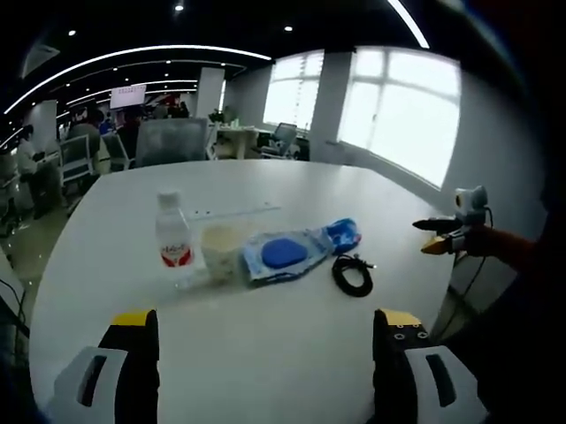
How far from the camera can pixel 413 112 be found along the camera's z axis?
152.4 cm

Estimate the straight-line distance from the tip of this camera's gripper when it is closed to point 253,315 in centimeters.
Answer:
18.6

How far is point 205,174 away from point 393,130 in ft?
7.779

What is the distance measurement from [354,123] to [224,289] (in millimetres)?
2984

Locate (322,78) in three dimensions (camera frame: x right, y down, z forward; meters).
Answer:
(0.851, -2.680, 2.608)

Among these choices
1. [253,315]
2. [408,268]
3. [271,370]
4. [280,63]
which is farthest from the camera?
[280,63]

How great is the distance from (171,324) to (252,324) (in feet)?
0.440

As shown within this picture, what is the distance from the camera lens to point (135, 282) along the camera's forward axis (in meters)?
0.279

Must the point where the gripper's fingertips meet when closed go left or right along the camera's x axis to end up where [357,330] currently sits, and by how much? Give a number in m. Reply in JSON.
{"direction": "right", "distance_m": 0.143}

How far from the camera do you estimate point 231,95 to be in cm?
514.2

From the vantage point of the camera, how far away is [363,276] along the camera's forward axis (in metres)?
0.371

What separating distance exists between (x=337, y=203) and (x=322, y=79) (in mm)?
3287

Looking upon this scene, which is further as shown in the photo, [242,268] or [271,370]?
[242,268]

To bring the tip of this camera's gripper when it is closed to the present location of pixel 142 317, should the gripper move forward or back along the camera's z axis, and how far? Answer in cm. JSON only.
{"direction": "back", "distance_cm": 4.7}

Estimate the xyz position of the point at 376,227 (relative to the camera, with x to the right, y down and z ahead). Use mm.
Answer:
(328, 13, 553)

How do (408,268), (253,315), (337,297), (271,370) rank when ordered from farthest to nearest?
(408,268)
(337,297)
(253,315)
(271,370)

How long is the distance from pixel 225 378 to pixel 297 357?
10.9 centimetres

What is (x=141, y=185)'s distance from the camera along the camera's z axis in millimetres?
618

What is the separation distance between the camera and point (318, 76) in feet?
8.732

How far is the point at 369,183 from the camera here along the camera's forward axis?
0.961 meters

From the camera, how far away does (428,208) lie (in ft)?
3.083

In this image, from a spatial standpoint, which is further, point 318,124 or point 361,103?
point 318,124

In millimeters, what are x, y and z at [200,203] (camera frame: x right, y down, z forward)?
(-232, -61, 539)

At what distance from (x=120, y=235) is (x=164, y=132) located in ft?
2.711

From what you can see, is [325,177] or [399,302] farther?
[325,177]

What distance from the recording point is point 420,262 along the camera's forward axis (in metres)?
0.428

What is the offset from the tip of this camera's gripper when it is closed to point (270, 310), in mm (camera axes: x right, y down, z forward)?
(-8, 95, 166)
